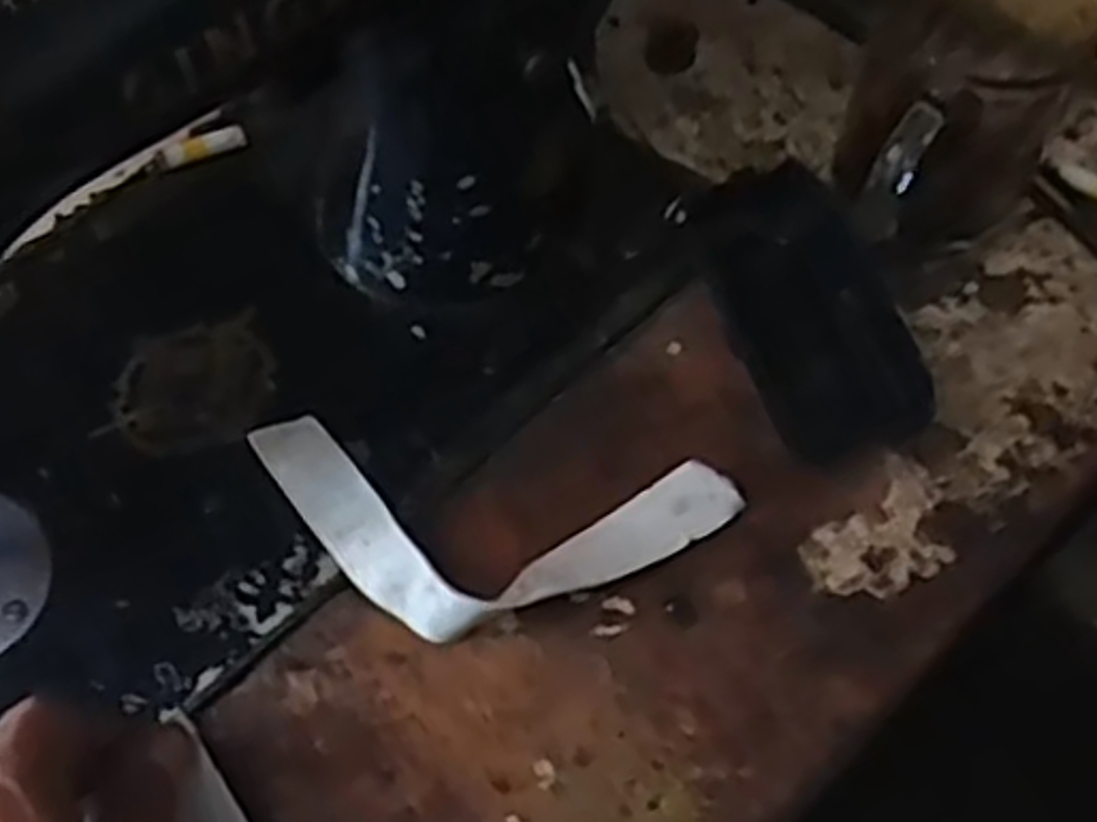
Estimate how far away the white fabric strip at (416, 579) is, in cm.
40.3
